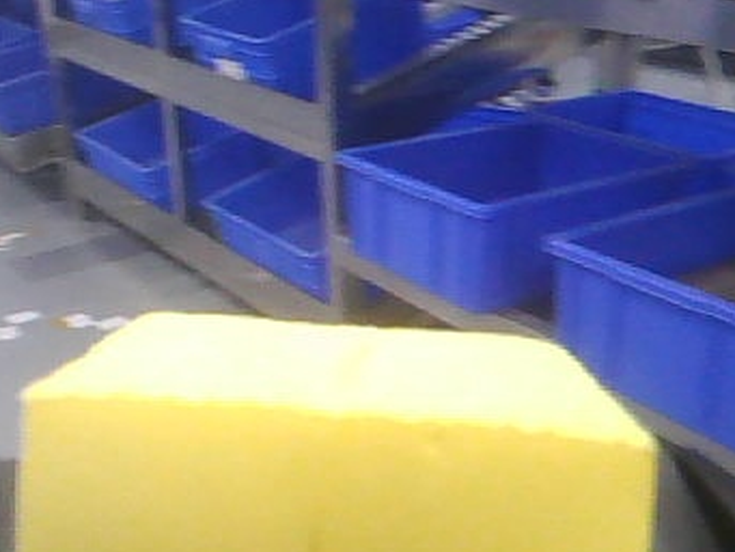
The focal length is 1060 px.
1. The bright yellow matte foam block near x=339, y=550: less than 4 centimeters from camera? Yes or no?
No.
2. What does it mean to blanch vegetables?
Boil briefly, then cool in ice water
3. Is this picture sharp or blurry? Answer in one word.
Blurry
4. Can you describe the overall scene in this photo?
The view shows metal shelving holding many open blue plastic bins. A bright yellow block fills much of the foreground. A grey floor with some pale scraps or marks on it is visible at the left.
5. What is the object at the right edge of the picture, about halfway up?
It is an open blue plastic bin.
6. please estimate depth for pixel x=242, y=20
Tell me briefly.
Estimated at 237 centimeters.
